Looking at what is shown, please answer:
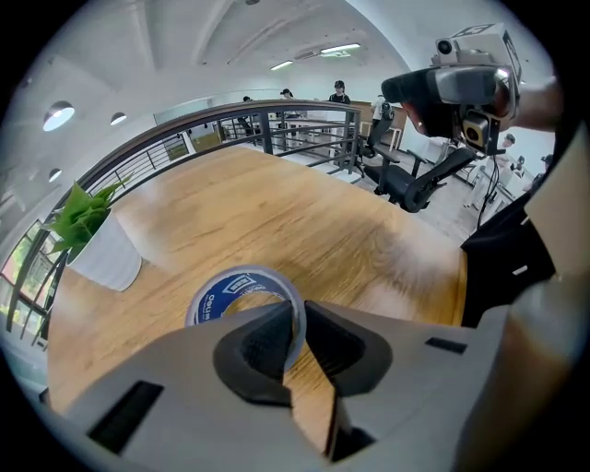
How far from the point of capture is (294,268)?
0.159 meters

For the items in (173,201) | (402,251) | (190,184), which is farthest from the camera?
(190,184)

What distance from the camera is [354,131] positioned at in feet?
4.780

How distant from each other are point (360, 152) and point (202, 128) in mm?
5502

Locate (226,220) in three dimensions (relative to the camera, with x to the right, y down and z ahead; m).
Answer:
(-0.118, -0.022, 0.221)

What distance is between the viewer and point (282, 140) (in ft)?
8.392

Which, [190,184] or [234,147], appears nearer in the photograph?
[190,184]

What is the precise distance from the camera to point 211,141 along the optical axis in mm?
4295

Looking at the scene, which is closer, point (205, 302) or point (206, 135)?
point (205, 302)

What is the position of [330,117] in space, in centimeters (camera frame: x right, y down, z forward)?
(56.6, -193.0, 187.6)

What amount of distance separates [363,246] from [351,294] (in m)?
0.072

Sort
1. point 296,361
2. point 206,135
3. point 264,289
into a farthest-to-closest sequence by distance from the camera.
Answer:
point 206,135
point 264,289
point 296,361

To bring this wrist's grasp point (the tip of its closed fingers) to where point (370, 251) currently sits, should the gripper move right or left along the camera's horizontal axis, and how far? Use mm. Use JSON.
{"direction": "right", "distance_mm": 91}

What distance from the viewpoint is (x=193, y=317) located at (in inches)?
3.90

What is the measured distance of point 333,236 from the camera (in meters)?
0.193

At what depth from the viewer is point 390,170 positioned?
1.062 metres

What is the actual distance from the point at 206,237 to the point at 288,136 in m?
3.043

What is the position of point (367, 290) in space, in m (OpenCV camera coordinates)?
(0.078, 0.063, 0.137)

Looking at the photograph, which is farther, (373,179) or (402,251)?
(373,179)

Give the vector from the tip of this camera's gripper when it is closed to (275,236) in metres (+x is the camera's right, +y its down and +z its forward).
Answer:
(-0.038, -0.050, 0.085)

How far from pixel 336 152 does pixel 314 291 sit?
7.799 ft

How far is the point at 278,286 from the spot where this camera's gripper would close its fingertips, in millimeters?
25

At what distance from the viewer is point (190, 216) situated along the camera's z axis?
0.768 feet

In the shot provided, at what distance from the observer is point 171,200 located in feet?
0.940

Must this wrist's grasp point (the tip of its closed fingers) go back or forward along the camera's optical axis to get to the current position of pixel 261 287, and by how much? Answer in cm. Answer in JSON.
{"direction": "forward", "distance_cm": 2.4}

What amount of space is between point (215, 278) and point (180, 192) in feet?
1.154

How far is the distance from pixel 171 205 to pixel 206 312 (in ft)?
1.002
